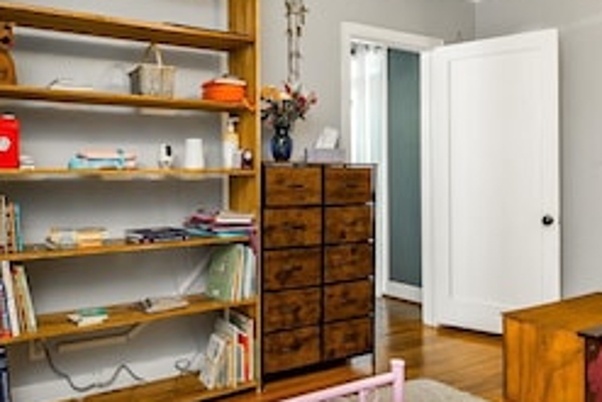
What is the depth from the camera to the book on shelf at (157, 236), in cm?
281.6
